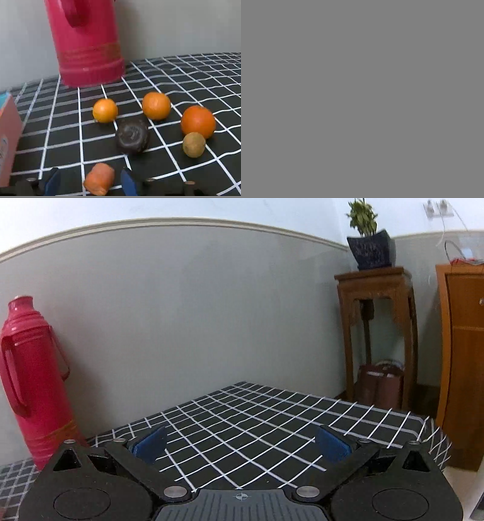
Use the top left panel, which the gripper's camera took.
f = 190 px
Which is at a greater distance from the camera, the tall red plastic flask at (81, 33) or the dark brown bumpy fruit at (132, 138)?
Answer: The tall red plastic flask.
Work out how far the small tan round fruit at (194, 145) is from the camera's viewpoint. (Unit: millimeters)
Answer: 171 mm.
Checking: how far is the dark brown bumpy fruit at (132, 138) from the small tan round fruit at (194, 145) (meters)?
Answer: 0.064 m.
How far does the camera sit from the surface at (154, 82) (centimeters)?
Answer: 36.2 cm.
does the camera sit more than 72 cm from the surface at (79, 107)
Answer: No.
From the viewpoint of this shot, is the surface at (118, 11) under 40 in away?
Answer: Yes.
